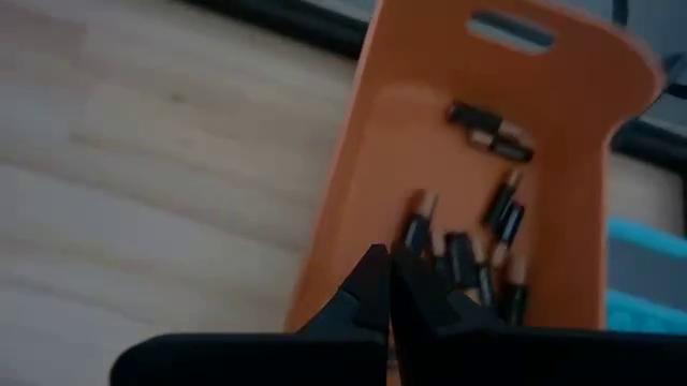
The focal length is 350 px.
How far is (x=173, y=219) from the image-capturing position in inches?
7.59

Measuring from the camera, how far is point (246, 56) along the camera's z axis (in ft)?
0.75

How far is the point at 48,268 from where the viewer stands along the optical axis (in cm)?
17.6

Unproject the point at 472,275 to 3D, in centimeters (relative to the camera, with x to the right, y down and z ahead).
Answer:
(7.3, 4.6, 20.1)

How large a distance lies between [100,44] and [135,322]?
0.555ft

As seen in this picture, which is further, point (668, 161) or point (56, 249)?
point (668, 161)

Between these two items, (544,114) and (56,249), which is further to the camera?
(544,114)

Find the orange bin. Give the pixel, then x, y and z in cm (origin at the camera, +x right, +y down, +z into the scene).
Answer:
(568, 183), at (13.5, -0.7, 21.0)

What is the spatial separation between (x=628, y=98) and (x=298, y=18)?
0.646 feet

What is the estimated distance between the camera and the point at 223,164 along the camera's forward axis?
206 millimetres

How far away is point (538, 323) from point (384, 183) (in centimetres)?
11.7

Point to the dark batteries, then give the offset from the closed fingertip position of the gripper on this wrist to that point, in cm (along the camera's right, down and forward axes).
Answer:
(479, 249), offset (7.0, 1.4, 10.3)

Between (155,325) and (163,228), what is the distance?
1.97 inches

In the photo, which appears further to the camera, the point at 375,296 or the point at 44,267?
the point at 44,267

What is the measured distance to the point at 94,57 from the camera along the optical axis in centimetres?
21.2

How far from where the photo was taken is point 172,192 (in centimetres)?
19.7

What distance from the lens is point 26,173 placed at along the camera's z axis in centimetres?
18.8

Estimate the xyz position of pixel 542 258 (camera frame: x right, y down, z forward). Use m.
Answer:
(0.118, 0.038, 0.208)

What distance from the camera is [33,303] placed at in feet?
0.56
